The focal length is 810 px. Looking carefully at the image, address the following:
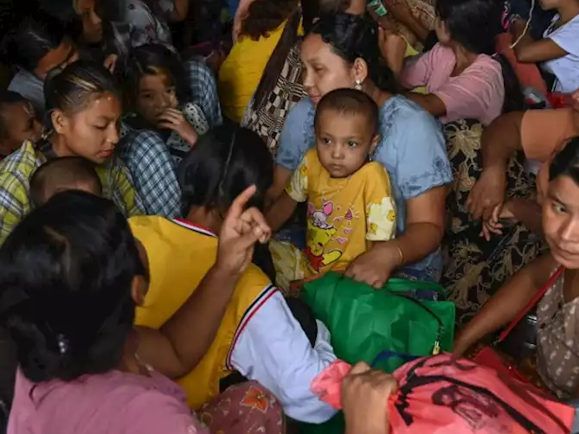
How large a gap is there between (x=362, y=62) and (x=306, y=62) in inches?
8.2

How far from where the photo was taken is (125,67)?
4037 millimetres

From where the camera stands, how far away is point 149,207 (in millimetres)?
3154

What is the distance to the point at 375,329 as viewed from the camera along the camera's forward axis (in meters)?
2.29

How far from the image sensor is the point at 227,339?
2222mm

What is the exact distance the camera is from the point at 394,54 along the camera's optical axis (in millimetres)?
3744

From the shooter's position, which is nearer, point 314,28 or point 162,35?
point 314,28

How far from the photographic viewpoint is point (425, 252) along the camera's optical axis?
275 cm

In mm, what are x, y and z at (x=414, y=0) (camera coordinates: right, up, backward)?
(743, 1300, -4762)

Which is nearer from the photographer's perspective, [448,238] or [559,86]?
[448,238]

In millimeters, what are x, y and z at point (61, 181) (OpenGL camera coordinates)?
(-673, 109, -2525)

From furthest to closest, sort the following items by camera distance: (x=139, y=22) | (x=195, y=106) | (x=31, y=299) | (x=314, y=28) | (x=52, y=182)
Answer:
(x=139, y=22) > (x=195, y=106) > (x=314, y=28) > (x=52, y=182) > (x=31, y=299)

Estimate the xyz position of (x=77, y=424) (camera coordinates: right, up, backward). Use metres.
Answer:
(-0.36, -0.35, -1.45)

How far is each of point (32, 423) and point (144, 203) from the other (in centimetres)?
169

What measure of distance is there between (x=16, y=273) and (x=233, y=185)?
0.92 meters

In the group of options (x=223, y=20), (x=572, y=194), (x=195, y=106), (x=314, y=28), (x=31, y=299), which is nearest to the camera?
(x=31, y=299)

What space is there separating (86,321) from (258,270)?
0.80m

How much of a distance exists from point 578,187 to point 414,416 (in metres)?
0.80

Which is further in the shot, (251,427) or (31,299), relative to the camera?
(251,427)

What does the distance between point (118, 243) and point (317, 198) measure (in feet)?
4.58

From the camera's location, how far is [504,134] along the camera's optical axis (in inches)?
119

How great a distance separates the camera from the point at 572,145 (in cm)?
198

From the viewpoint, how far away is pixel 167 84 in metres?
3.52
